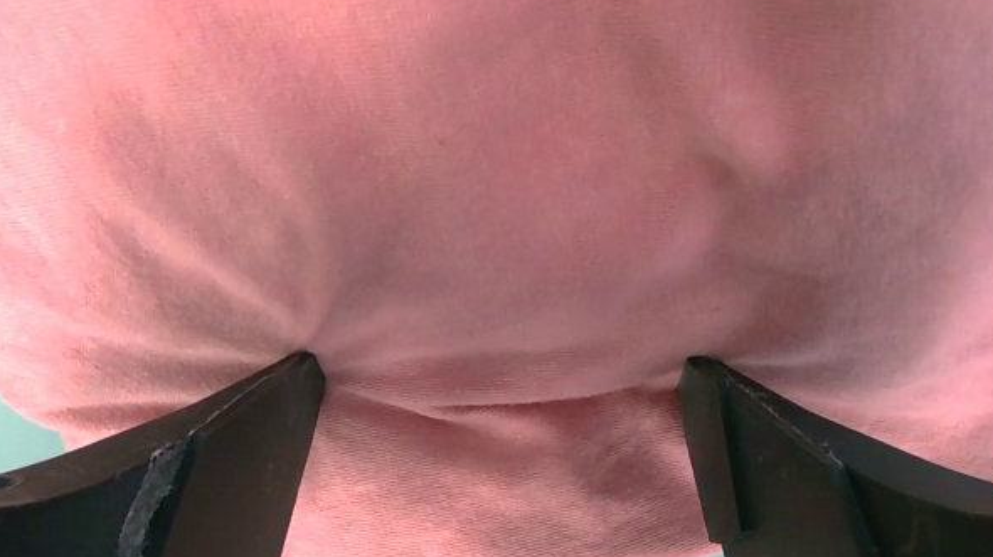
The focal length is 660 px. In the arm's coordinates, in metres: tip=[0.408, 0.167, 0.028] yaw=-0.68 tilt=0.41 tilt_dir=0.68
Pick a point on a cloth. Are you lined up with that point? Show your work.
Cloth: at (500, 152)
Spot straight below the gripper: (496, 375)
Gap right in the image ≈ -0.001 m
Gap up in the image ≈ 0.057 m
Image right, in the arm's axes = (cos(yaw), sin(yaw)) = (cos(-0.68), sin(-0.68)) = (0.778, -0.629)
Image up, in the arm's axes = (-sin(yaw), cos(yaw)) = (0.629, 0.778)
Move = gap right × image right + gap up × image up = -0.001 × (0.778, -0.629) + 0.057 × (0.629, 0.778) = (0.035, 0.045) m
New position = tip + move = (0.408, 0.167) + (0.035, 0.045) = (0.443, 0.212) m
Distance to move = √(0.035² + 0.045²) = 0.057 m
Lined up (within 0.02 m)? 0.057 ≥ 0.02, so no
